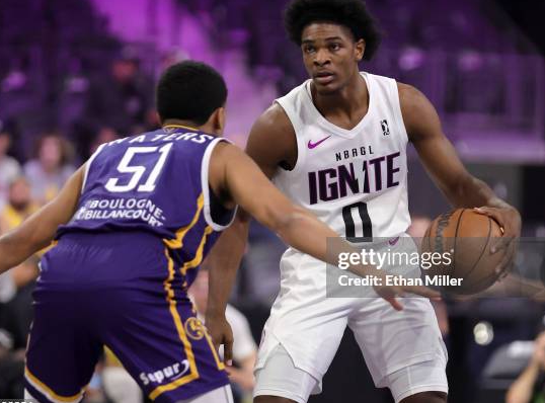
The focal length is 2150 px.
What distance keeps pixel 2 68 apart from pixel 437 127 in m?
14.6

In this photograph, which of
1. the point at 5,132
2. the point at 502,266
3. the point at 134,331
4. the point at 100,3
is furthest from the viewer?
the point at 100,3

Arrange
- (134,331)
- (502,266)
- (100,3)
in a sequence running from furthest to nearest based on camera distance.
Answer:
(100,3) → (502,266) → (134,331)

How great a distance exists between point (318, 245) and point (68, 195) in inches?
44.0

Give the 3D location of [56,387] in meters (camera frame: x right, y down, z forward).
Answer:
(-0.71, 0.61, 7.03)

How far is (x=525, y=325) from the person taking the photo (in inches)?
643

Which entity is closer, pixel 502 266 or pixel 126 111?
pixel 502 266

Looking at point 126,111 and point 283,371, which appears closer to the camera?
point 283,371

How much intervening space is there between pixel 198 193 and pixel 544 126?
857 inches

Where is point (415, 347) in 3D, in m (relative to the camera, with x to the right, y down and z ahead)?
(0.59, 0.60, 8.84)

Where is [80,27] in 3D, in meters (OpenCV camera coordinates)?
(-2.25, -2.03, 25.16)

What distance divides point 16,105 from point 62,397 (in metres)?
16.3

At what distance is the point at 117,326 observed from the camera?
268 inches

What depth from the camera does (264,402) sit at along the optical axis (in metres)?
8.51

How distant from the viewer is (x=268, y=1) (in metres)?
27.2

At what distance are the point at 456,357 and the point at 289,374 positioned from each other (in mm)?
5660

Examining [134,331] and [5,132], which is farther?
[5,132]

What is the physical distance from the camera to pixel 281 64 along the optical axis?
25836 mm

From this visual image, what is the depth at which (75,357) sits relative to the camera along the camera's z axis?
696cm

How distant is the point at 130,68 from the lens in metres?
23.1

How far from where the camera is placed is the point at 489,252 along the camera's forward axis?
8.31 meters

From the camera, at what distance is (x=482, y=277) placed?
8.45 metres

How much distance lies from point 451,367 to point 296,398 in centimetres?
567
